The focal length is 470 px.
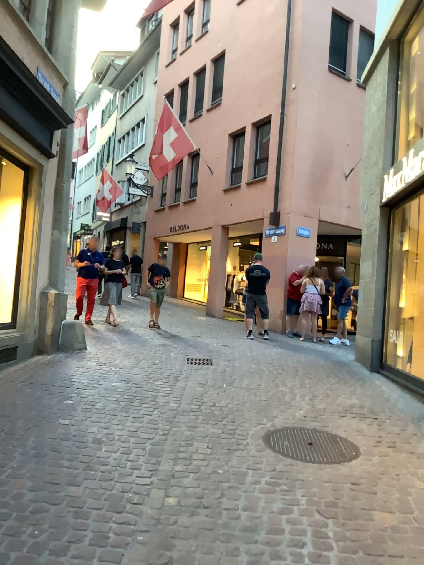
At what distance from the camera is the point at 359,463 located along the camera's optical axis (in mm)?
3240

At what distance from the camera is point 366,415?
4.38m

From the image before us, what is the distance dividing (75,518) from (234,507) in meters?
0.83

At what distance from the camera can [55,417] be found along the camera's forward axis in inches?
145

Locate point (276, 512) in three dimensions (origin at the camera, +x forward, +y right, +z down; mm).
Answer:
(2496, 345, 1256)

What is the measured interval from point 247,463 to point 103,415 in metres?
1.36

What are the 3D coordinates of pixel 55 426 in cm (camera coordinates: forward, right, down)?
(351, -117, 112)

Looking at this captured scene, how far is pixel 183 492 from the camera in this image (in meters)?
2.67

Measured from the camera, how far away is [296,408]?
4.47 m

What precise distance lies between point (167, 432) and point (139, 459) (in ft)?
1.80

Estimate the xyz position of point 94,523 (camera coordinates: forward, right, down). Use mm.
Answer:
(2295, -569, 1209)

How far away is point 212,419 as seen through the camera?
4.00m

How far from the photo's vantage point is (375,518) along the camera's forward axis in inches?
97.8

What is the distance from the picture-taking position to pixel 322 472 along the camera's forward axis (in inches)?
121

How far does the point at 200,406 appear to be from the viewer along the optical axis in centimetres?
436
